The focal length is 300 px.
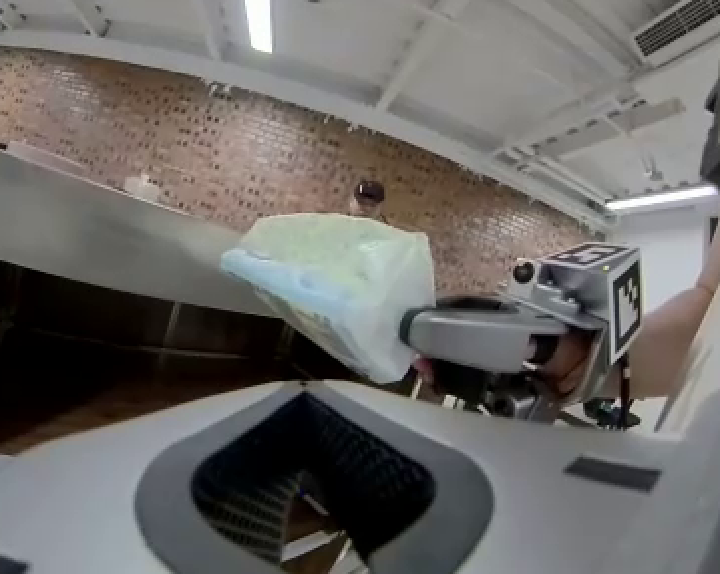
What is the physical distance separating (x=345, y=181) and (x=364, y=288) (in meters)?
2.610

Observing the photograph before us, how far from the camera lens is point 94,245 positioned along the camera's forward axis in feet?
0.546

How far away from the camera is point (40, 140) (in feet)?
4.955

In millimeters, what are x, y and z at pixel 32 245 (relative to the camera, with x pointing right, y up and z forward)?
(-225, 21, 131)

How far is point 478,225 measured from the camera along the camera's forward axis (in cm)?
305.9

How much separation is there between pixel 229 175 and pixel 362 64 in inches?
59.89

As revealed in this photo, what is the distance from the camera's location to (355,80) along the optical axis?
2412mm

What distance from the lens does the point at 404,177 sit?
2770 millimetres

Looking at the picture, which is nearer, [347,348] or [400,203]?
[347,348]

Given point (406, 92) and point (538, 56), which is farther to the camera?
point (406, 92)

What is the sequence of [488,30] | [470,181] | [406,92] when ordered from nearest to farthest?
1. [488,30]
2. [406,92]
3. [470,181]

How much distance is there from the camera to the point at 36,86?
4.539 feet

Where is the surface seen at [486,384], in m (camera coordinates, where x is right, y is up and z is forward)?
(0.079, -0.061, 0.188)

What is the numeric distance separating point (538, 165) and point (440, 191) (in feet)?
3.640

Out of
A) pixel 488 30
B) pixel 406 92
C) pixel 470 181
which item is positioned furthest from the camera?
pixel 470 181

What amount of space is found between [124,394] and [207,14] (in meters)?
2.593

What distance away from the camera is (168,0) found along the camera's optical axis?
141.6 cm

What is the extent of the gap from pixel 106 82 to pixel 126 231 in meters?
3.124

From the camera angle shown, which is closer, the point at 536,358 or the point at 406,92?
the point at 536,358

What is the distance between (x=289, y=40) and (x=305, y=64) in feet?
1.027

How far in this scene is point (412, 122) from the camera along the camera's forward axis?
2705 mm

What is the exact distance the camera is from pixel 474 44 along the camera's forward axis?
1724 millimetres

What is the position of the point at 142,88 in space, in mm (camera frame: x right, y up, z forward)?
(-1875, 1770, 1836)
